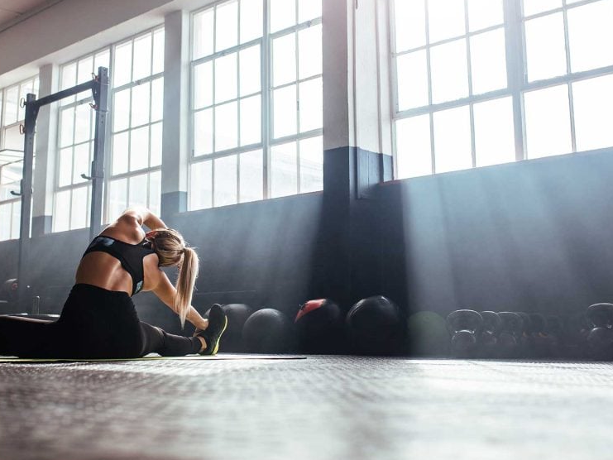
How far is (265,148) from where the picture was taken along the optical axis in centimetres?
705

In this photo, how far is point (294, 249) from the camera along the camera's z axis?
21.3 feet

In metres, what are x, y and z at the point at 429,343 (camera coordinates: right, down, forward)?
(0.88, 0.82, 5.05)

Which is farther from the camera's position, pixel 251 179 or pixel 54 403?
pixel 251 179

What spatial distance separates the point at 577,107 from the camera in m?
5.41

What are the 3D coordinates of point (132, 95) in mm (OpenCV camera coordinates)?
(-2186, -1692, 8666)

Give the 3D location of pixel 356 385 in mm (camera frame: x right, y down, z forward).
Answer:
(128, 405, 1818)

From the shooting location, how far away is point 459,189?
570cm

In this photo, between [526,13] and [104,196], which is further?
[104,196]

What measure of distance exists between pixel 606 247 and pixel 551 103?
1291 millimetres

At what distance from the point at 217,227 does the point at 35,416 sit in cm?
618

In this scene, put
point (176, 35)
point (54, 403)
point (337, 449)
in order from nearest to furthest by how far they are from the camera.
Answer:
point (337, 449), point (54, 403), point (176, 35)

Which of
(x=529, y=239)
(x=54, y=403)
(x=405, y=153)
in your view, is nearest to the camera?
(x=54, y=403)

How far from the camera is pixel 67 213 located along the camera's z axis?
922cm

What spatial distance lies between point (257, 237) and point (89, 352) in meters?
3.60

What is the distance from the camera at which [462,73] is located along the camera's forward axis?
238 inches

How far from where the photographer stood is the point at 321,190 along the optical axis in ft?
21.1

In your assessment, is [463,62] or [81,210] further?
[81,210]

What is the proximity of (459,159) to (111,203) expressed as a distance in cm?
465

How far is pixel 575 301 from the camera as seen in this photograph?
503cm

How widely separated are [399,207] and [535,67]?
1.55 m

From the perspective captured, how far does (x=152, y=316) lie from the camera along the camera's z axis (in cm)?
707

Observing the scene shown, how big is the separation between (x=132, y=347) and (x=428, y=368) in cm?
145
